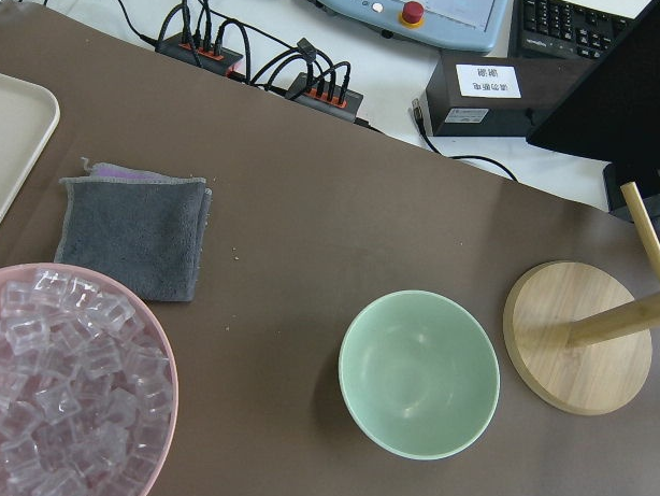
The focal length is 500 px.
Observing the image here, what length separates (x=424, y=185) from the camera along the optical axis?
0.53 meters

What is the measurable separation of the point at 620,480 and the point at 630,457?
0.92 inches

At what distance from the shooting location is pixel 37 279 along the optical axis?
36.0 centimetres

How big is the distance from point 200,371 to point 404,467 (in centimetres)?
19.6

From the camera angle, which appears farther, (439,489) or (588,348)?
(588,348)

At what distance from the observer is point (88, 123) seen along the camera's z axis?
19.96 inches

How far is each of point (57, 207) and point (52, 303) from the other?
0.474ft

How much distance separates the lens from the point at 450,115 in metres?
0.63

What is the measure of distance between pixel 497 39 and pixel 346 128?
1.061 ft

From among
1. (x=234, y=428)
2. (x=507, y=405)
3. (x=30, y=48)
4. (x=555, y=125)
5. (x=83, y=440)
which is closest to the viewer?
(x=83, y=440)

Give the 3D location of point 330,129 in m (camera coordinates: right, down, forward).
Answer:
(0.001, -0.129, 0.540)

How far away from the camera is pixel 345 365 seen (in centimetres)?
40.2

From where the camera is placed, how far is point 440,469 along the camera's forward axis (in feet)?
1.43

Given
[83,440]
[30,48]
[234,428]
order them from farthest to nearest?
[30,48]
[234,428]
[83,440]

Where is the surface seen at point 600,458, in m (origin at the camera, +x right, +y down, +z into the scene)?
(0.248, 0.194, 0.454)

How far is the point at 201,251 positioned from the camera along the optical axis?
1.561 ft

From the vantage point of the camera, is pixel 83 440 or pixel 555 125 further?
pixel 555 125

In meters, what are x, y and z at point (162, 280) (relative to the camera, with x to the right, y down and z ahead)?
(-0.151, 0.029, 0.450)

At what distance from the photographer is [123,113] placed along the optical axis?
51.6 cm

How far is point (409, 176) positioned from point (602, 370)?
0.876 ft

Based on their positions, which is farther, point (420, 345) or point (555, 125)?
point (555, 125)

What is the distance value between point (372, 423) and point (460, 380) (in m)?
0.09

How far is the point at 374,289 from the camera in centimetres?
48.3
